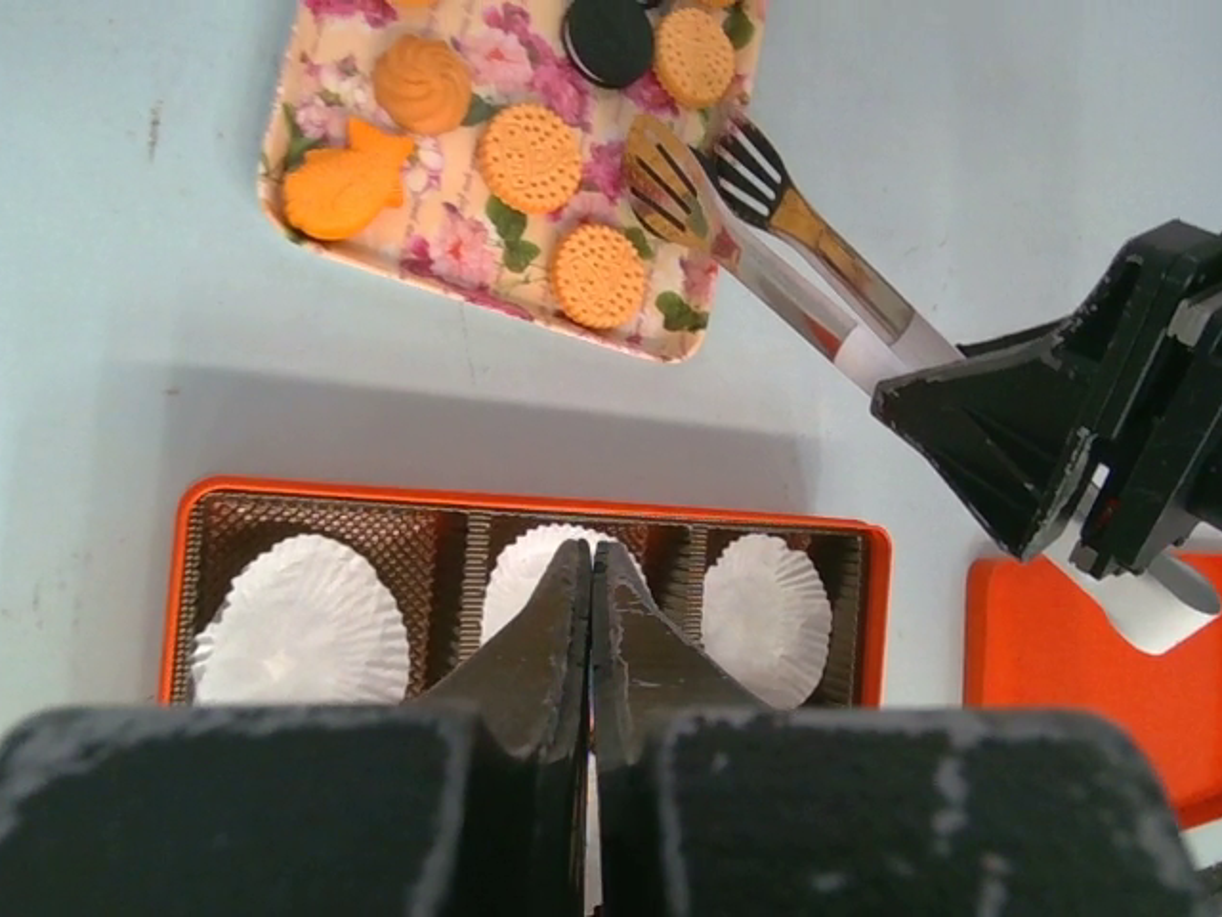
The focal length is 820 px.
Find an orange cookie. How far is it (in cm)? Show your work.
Pixel: (527, 144)
Edge pixels: (489, 122), (572, 195)
Apparent size = √((572 - 489)² + (195 - 122)²) = 111 px
True size ≈ 4.8 cm
Depth = focal length × true size / apparent size = 820 × 4.8 / 111 = 35.5 cm
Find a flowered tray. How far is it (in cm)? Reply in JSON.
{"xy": [453, 243], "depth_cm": 36.3}
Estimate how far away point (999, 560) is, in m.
0.519
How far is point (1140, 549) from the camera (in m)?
0.213
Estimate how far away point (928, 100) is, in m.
0.503
